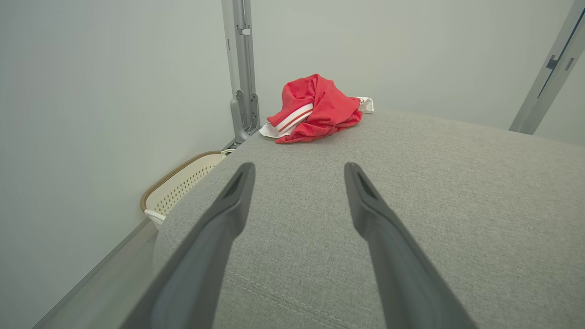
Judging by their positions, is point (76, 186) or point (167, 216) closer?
point (167, 216)

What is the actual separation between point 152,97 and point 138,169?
181mm

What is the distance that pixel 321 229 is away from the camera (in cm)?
24.3

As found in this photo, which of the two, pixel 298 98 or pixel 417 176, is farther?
pixel 298 98

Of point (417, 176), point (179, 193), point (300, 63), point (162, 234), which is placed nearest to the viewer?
point (162, 234)

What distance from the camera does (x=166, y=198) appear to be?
0.60 m

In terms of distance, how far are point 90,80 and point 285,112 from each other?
380mm

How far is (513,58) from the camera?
2.037 feet

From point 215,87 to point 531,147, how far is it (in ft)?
2.73

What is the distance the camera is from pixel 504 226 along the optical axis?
0.23 m

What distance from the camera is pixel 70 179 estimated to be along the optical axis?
403mm

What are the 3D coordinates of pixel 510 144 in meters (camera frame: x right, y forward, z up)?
(0.384, 0.378, 0.024)

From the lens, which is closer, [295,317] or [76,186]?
[295,317]

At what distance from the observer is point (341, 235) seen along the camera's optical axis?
23.7 centimetres

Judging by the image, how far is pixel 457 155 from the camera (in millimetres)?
342

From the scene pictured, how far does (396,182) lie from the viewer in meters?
0.29

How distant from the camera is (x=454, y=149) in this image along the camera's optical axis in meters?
0.36

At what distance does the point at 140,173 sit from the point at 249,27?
664 millimetres

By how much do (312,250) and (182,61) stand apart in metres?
0.62

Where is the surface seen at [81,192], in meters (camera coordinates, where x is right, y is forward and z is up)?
(-0.416, 0.426, -0.069)

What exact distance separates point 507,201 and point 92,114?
0.69 metres

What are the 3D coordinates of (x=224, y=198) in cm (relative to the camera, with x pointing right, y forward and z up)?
(-2.5, 8.3, -1.5)

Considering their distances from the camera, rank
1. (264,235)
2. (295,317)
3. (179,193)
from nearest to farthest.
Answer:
1. (295,317)
2. (264,235)
3. (179,193)
